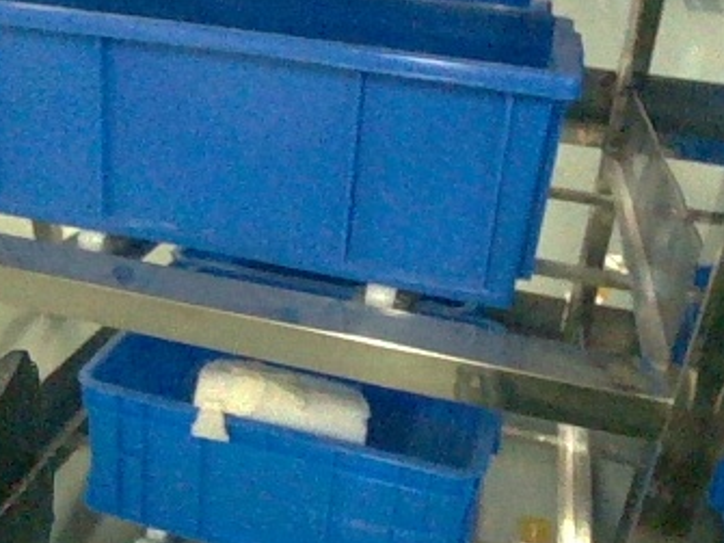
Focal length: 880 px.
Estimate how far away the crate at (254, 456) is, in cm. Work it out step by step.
Actual span ~ 40.9 cm
Edge pixels: (87, 415), (475, 512)
Apparent span = sqrt((475 - 87)**2 + (512 - 415)**2) = 400 px
Depth = focal length * actual span / apparent span = 880 * 40.9 / 400 = 90.0 cm
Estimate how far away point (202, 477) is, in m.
0.91
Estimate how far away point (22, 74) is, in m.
0.67
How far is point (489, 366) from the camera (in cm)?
58.3
